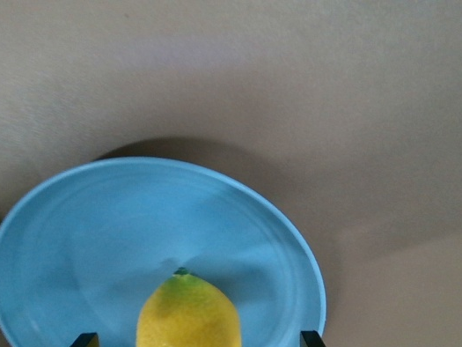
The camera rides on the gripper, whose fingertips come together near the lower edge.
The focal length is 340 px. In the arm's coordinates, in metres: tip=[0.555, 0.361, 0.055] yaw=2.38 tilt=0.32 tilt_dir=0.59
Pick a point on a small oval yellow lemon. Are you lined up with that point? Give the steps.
Small oval yellow lemon: at (188, 345)
Spot straight below the gripper: (208, 290)
Offset right in the picture ≈ -0.009 m
Offset up in the picture ≈ -0.017 m
Picture right, in the arm's axes = (cos(yaw), sin(yaw)) = (cos(2.38), sin(2.38)) = (-0.724, 0.690)
Picture up, in the arm's axes = (-sin(yaw), cos(yaw)) = (-0.690, -0.724)
Move = offset right · picture right + offset up · picture up = -0.009 · (-0.724, 0.690) + (-0.017) · (-0.690, -0.724) = (0.018, 0.006) m
New position = tip + move = (0.555, 0.361) + (0.018, 0.006) = (0.573, 0.367) m
Length of the move = √(0.018² + 0.006²) = 0.019 m
Lined up (within 0.02 m)? 0.019 < 0.02, so yes
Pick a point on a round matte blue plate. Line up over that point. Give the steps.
Round matte blue plate: at (72, 238)
Spot straight below the gripper: (208, 290)
Offset right in the picture ≈ -0.084 m
Offset up in the picture ≈ 0.023 m
Picture right, in the arm's axes = (cos(yaw), sin(yaw)) = (cos(2.38), sin(2.38)) = (-0.724, 0.690)
Picture up, in the arm's axes = (-sin(yaw), cos(yaw)) = (-0.690, -0.724)
Move = offset right · picture right + offset up · picture up = -0.084 · (-0.724, 0.690) + 0.023 · (-0.690, -0.724) = (0.045, -0.075) m
New position = tip + move = (0.555, 0.361) + (0.045, -0.075) = (0.600, 0.286) m
Length of the move = √(0.045² + (-0.075)²) = 0.087 m
Lined up to begin with (within 0.02 m)? 0.087 ≥ 0.02, so no
